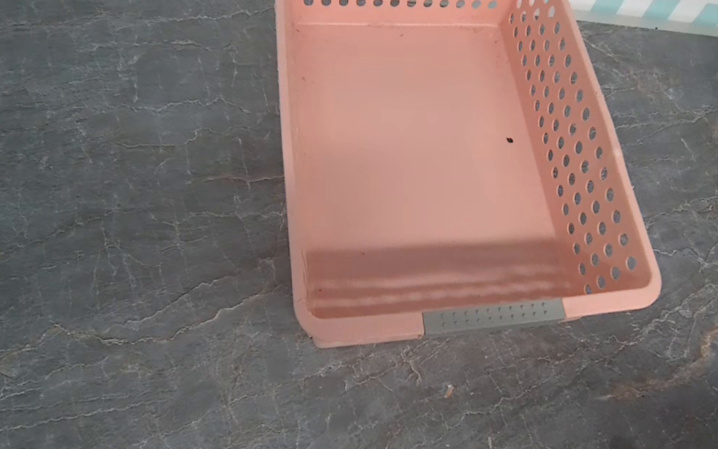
(1) Find the real distance, not the image one, between the spot at pixel 585,359 and the spot at pixel 456,241.
[A] 11.0 inches [B] 4.8 inches [C] 16.8 inches [D] 7.3 inches
Solution: [B] 4.8 inches
(2) Who is nearer to the camera, the spot at pixel 109,409 or the spot at pixel 235,167?
[A] the spot at pixel 235,167 [B] the spot at pixel 109,409
Solution: [B] the spot at pixel 109,409
(3) distance from camera to the spot at pixel 405,403?
[A] 22.5 inches [B] 3.5 inches [C] 12.1 inches [D] 6.5 inches
Solution: [C] 12.1 inches
(4) Give the 3D distance separating the spot at pixel 405,403 and the spot at pixel 109,409.
[A] 3.7 inches [B] 7.1 inches
Solution: [B] 7.1 inches
(5) the camera and the spot at pixel 354,215 less than 6 inches apart?
[A] No [B] Yes
Solution: [A] No
(6) For this image, determine the depth of the spot at pixel 585,359.
[A] 8.7 inches [B] 19.1 inches [C] 12.9 inches [D] 5.9 inches
Solution: [C] 12.9 inches
